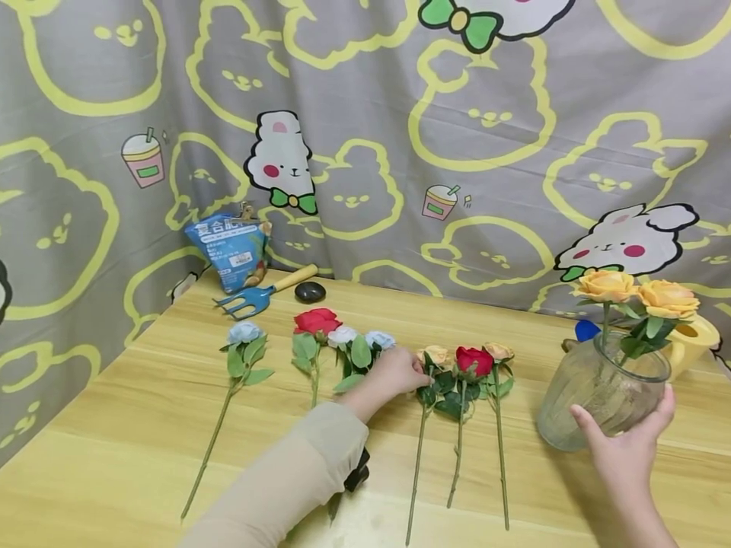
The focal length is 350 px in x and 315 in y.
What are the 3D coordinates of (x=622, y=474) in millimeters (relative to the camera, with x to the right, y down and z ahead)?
(265, 229, 343)

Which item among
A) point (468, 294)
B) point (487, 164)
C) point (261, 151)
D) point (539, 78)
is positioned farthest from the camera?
point (468, 294)

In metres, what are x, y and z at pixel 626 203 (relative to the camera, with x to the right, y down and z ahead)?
(0.390, -0.118, 0.501)

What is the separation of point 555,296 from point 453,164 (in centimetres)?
35.9

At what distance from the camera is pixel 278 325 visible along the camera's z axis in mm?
631

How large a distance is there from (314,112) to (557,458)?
0.631 m

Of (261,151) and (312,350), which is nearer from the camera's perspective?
(312,350)

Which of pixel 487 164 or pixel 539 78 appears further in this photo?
pixel 487 164

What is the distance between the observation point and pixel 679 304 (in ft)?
1.076

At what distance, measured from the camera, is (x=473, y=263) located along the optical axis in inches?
25.50

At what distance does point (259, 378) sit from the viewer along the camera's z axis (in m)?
0.543

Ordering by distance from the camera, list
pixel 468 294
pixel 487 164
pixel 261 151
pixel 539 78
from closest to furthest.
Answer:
pixel 539 78 < pixel 487 164 < pixel 261 151 < pixel 468 294

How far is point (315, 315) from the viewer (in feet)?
1.899

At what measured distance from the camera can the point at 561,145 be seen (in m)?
0.496

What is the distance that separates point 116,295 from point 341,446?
41.5 cm

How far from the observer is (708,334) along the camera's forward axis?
0.512 m

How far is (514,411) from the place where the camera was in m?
0.509

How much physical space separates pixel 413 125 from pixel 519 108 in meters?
0.149

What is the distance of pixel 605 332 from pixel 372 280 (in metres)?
0.440

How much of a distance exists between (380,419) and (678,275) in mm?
549

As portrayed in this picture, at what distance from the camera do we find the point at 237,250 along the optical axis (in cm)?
66.5

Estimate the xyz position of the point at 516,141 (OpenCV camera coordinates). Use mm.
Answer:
(220, -214, 502)
